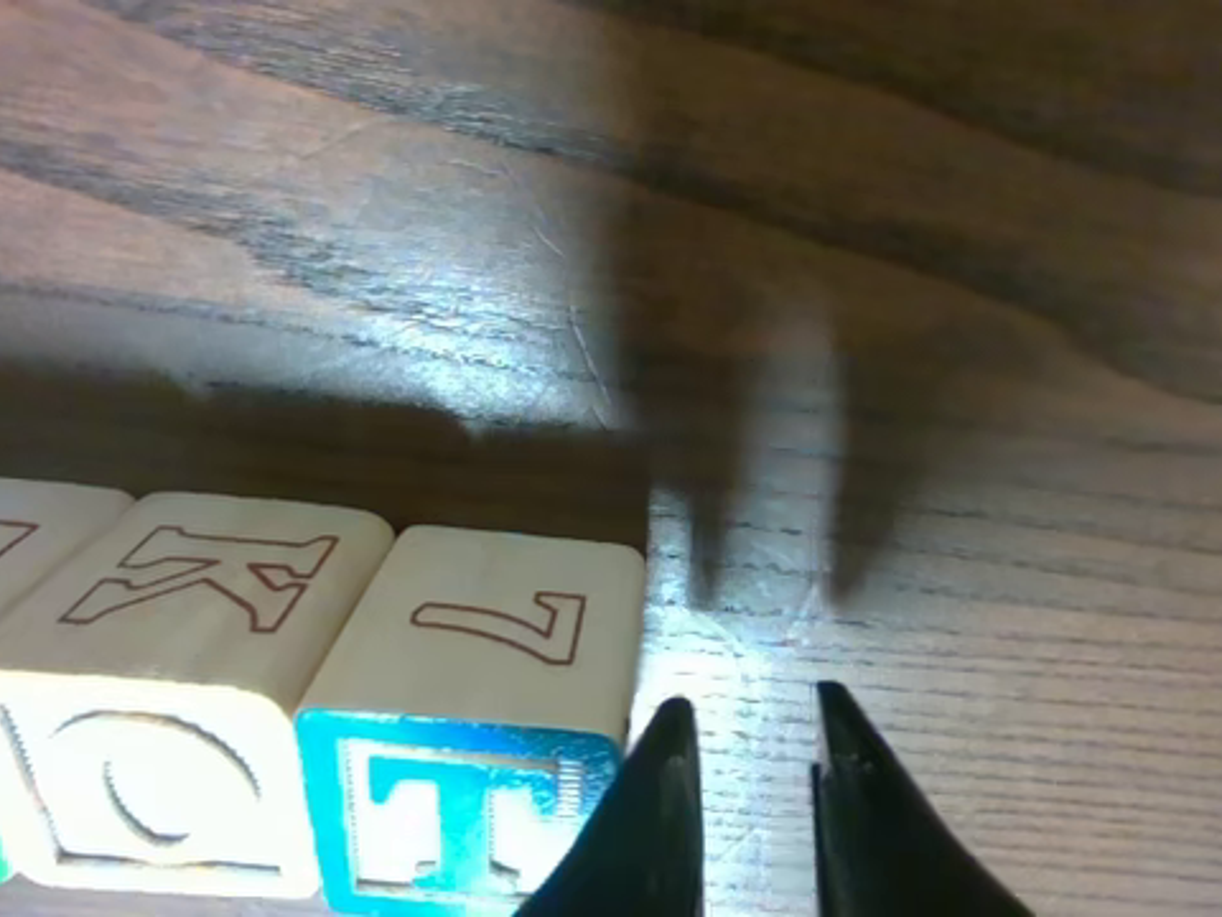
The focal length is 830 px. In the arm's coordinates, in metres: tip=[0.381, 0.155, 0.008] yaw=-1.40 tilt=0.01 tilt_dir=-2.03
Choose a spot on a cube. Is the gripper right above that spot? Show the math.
Cube: pixel (3, 526)
Spot straight below the gripper: (720, 661)
Gap right in the picture: about -0.080 m
Gap up in the picture: about 0.026 m
Picture right, in the arm's axes = (cos(yaw), sin(yaw)) = (cos(-1.40), sin(-1.40)) = (0.170, -0.985)
Picture up, in the arm's axes = (-sin(yaw), cos(yaw)) = (0.985, 0.170)
Move = gap right * picture right + gap up * picture up = -0.080 * (0.170, -0.985) + 0.026 * (0.985, 0.170) = (0.012, 0.083) m
Target = tip + move = (0.381, 0.155) + (0.012, 0.083) = (0.393, 0.238) m
Distance to move = sqrt(0.012^2 + 0.083^2) = 0.084 m
Lined up (within 0.02 m)? 0.084 >= 0.02, so no
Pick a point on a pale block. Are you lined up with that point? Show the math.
Pale block: pixel (462, 724)
Spot straight below the gripper: (720, 661)
Gap right in the picture: about -0.025 m
Gap up in the picture: about 0.015 m, after correcting for the viewing angle (in raw pixels, the point is below the landing spot)
Picture right, in the arm's axes = (cos(yaw), sin(yaw)) = (cos(-1.40), sin(-1.40)) = (0.170, -0.985)
Picture up, in the arm's axes = (-sin(yaw), cos(yaw)) = (0.985, 0.170)
Move = gap right * picture right + gap up * picture up = -0.025 * (0.170, -0.985) + 0.015 * (0.985, 0.170) = (0.011, 0.027) m
Target = tip + move = (0.381, 0.155) + (0.011, 0.027) = (0.392, 0.182) m
Distance to move = sqrt(0.011^2 + 0.027^2) = 0.029 m
Lined up (within 0.02 m)? 0.029 >= 0.02, so no
